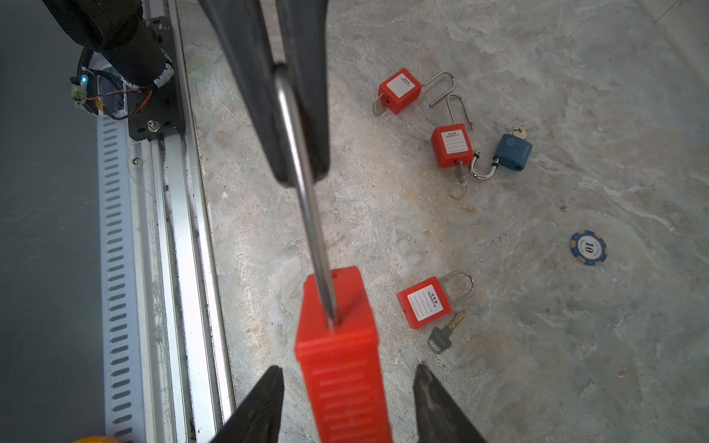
Q1. How much extra distance from the camera does the point at 389,205 have compared with the red padlock near 345,399? Answer in mm. A rough figure will do. Leave out the unit.
A1. 256

Q2. how about the point at 592,201, is it farther than 200 millimetres from the camera
Return a boolean.
A2. true

Q3. Estimate the camera's range to the point at 140,45. Answer in mm. A rough figure will do. Leave out the unit.
A3. 313

Q4. For this photo, is the key near 441,337 or the point at 379,172 closer to the camera?
A4. key near 441,337

Q5. What's the camera's distance to the point at 518,138? Answer in mm. A rough figure will do. Leave out the unit.
A5. 319

Q6. If you stretched a string from the bench near 537,364 straight to the red padlock near 345,399, how long would it be? Answer in mm. A rough figure will do. Leave out the unit.
A6. 310

Q7. Length of the straight line joining the key near 441,337 and the point at 477,299? Answer in mm. A rough figure will do. Leave out the unit.
A7. 59

Q8. depth from camera for the bench near 537,364
Answer in mm. A rough figure will do. Leave out the unit.
A8. 268

